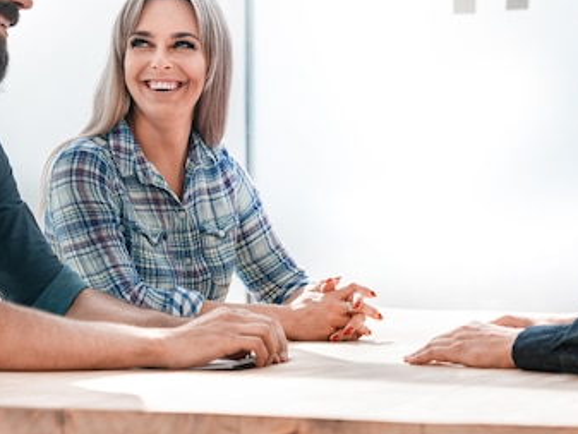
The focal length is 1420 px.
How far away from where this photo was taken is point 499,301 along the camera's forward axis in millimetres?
3813

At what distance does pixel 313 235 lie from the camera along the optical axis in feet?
13.1

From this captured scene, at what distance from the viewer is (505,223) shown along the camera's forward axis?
3.82m

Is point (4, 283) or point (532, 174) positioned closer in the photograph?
point (4, 283)

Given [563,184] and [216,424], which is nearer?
[216,424]

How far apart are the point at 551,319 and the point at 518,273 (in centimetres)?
163

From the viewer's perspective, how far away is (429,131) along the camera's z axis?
3873 millimetres

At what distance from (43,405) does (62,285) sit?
84 cm

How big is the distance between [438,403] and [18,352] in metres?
0.56

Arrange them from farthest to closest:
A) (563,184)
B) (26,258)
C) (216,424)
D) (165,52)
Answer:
1. (563,184)
2. (165,52)
3. (26,258)
4. (216,424)

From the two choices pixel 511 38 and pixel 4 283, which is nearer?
pixel 4 283

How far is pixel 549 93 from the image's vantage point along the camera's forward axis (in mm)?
3759

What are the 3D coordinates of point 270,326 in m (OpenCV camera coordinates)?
(-0.02, 0.14, 1.81)

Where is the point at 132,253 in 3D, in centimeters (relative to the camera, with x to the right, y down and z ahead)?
(-30, 7, 273)

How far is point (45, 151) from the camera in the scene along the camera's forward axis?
13.8 ft

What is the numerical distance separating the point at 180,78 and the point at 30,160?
4.57 feet

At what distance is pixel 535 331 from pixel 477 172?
6.81ft

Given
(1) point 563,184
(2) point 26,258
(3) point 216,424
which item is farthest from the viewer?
(1) point 563,184

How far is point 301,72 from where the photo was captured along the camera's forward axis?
3987 millimetres

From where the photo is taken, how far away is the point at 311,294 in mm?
2539

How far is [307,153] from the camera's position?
158 inches

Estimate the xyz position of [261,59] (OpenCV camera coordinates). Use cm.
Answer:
(-8, -45, 402)

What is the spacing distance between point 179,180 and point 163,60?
253 mm
